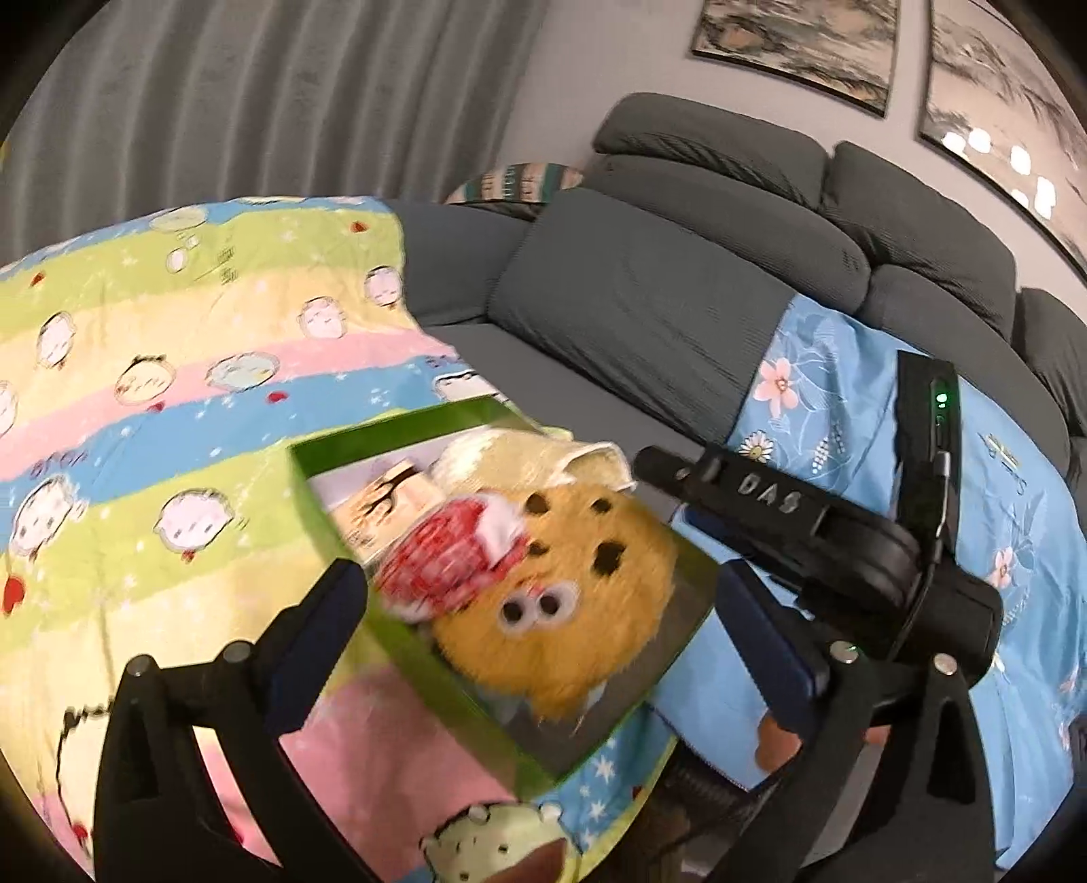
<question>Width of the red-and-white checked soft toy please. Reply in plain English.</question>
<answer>The red-and-white checked soft toy is approximately 3.9 cm in width.</answer>
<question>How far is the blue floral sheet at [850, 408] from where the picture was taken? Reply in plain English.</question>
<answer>The estimated depth of the blue floral sheet at [850, 408] from the camera is 52.8 cm.</answer>
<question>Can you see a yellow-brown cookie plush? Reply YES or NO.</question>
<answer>YES</answer>
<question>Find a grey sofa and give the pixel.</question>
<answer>[646, 306]</answer>
